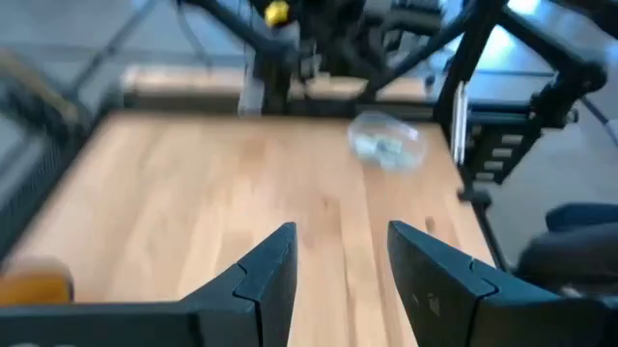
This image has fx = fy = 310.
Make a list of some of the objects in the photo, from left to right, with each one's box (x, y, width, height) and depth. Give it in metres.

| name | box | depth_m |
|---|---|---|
| orange object | [0, 261, 73, 46] | 0.367 |
| clear plastic bowl | [348, 111, 79, 60] | 0.700 |

